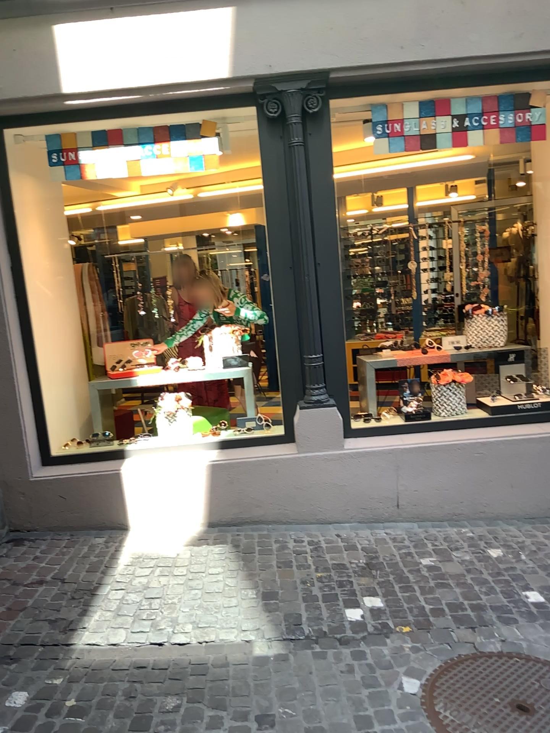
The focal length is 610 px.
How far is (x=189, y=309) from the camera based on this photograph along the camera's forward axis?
15.6ft

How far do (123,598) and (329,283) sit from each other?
221cm

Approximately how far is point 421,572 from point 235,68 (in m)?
3.05

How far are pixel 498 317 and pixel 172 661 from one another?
3.37 meters

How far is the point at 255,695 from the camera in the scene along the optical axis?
2.38m

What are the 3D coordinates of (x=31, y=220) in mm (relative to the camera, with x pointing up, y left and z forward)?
(951, 1616, 4031)

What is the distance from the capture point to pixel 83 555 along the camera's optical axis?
11.9 feet

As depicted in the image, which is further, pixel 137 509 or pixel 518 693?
pixel 137 509

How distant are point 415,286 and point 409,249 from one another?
0.91 ft

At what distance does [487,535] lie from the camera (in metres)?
3.76

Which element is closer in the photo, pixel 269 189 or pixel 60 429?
pixel 269 189

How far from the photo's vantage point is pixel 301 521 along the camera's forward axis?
158 inches

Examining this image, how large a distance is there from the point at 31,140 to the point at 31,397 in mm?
1685

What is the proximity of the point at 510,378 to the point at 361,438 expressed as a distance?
1.27m

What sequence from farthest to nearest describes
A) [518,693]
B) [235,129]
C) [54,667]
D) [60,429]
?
[60,429], [235,129], [54,667], [518,693]

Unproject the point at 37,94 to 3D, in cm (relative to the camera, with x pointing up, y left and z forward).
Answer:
(158, 140, 358)

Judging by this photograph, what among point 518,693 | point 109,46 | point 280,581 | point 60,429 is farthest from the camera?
point 60,429

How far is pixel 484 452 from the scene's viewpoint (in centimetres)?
396

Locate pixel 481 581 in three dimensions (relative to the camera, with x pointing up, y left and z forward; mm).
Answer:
(-1148, -1085, 3227)

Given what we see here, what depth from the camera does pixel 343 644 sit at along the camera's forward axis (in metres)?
2.71

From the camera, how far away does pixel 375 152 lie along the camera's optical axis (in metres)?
3.86

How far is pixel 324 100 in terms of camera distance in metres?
3.69
